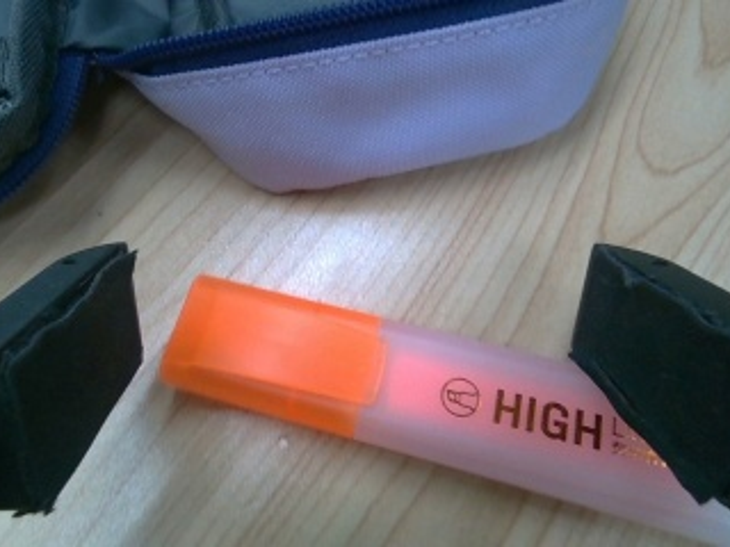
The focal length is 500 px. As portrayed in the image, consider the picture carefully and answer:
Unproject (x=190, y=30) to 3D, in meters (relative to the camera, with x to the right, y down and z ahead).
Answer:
(-0.048, -0.067, 0.133)

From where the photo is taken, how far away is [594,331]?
0.090m

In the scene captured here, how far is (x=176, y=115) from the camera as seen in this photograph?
0.111m

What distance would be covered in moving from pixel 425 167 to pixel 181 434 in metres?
0.085

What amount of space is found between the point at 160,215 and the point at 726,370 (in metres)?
0.113

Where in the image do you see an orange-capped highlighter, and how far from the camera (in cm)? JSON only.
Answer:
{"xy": [379, 388], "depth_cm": 9.3}

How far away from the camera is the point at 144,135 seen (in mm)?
128

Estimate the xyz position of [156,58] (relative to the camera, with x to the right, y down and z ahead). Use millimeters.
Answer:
(-44, -45, 100)

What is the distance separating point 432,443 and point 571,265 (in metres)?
0.055

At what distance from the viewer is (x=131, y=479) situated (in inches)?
3.77

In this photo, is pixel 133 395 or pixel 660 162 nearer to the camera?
pixel 133 395

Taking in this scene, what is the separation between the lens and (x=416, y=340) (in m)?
0.096

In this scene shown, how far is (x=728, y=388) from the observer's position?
0.211 ft

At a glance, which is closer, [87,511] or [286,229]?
[87,511]

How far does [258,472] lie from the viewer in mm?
97

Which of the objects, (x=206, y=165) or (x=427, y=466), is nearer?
(x=427, y=466)

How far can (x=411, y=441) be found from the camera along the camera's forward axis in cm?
9.3

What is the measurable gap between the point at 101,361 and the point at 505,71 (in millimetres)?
95
